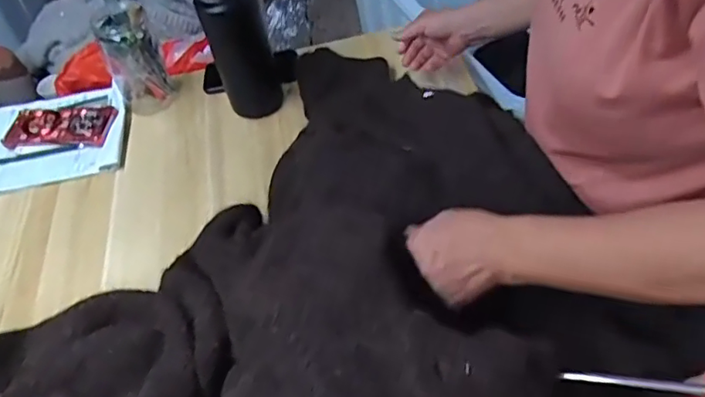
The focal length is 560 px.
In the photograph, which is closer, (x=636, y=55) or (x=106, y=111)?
(x=636, y=55)

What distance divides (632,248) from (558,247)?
51 millimetres

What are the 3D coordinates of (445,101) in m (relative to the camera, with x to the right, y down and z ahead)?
(0.105, -0.109, 0.626)

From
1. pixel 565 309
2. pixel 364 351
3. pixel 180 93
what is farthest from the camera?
pixel 180 93

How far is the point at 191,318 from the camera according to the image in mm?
544

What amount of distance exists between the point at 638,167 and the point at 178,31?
0.914 metres

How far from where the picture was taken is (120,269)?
0.683 meters

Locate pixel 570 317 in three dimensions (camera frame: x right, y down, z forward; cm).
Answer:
(19.9, 10.9, 50.3)

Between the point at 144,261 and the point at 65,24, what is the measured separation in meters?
0.729

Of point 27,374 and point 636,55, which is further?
point 27,374

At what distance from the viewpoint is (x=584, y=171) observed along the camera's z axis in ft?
1.646

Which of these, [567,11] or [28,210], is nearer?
[567,11]

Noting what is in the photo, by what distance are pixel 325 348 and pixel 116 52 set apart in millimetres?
610

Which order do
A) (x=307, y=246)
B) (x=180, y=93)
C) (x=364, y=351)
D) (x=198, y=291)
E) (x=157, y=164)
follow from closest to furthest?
(x=364, y=351), (x=307, y=246), (x=198, y=291), (x=157, y=164), (x=180, y=93)

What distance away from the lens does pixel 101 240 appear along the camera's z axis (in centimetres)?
75.5

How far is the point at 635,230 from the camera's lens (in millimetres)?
398

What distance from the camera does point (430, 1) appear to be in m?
1.682

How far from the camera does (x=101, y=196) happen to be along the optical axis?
31.08 inches

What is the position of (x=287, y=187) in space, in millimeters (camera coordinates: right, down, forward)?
(-78, -13, 666)

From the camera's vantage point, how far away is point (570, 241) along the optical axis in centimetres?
42.1

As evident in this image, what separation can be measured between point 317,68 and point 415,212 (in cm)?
36.1

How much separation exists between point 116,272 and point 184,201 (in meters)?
0.132

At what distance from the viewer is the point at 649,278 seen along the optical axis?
1.268 feet
